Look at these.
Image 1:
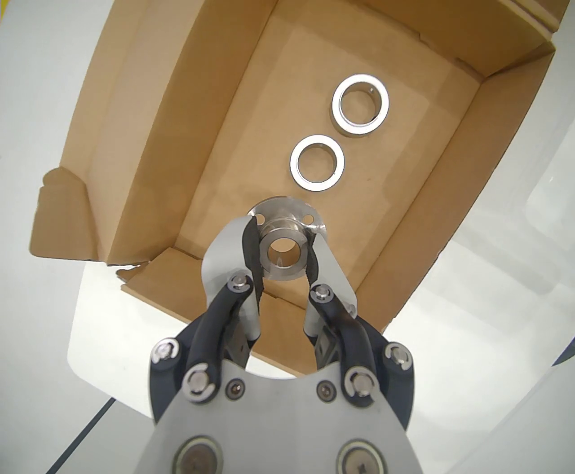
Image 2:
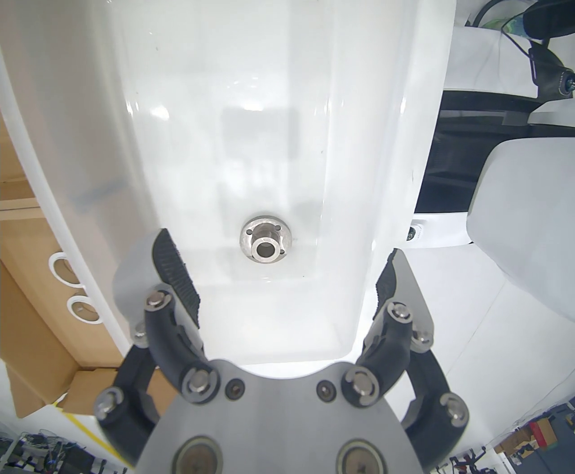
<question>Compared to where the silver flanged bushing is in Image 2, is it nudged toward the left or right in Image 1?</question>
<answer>Right</answer>
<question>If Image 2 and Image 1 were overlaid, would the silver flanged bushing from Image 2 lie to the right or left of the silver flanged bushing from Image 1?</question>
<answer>Left</answer>
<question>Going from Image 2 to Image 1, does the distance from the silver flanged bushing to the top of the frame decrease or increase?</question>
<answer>Decrease</answer>
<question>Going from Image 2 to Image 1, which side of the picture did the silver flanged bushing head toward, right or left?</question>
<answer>Right</answer>
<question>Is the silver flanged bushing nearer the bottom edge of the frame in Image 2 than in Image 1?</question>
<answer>Yes</answer>
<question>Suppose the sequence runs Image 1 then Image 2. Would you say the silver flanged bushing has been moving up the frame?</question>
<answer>No</answer>
